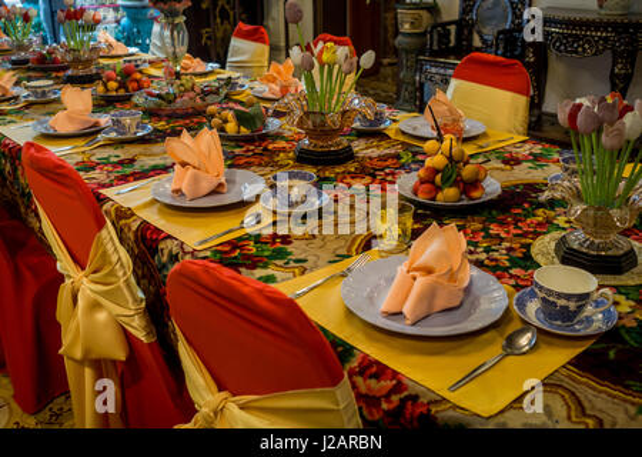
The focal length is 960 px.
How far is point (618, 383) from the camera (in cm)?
133.3
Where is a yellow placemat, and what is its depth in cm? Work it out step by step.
Location: (441, 352)
Edges: (276, 286), (544, 377)
Size in pixels = sqrt((544 - 276)**2 + (377 - 286)**2) = 283 px
Actual size ~ 41.3 cm
Depth = focal length * actual size / size in pixels = 960 * 41.3 / 283 = 140.1 cm
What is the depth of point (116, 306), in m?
1.831
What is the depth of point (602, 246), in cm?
164.0
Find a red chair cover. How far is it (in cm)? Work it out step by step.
Location: (77, 237)
Edges: (34, 143), (171, 426)
Size in pixels = sqrt((171 - 34)**2 + (426 - 143)**2) = 314 px
Actual size ~ 61.6 cm
Depth = focal length * actual size / size in pixels = 960 * 61.6 / 314 = 188.3 cm
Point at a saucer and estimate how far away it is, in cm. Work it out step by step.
Location: (574, 330)
Edges: (512, 304), (614, 324)
Size in pixels = sqrt((614 - 512)**2 + (324 - 304)**2) = 104 px
Actual size ~ 15.8 cm
Depth = focal length * actual size / size in pixels = 960 * 15.8 / 104 = 145.8 cm
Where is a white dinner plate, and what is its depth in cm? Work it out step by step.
Location: (434, 324)
Edges: (341, 292), (504, 310)
Size in pixels = sqrt((504 - 341)**2 + (310 - 292)**2) = 164 px
Actual size ~ 25.7 cm
Depth = focal length * actual size / size in pixels = 960 * 25.7 / 164 = 150.4 cm
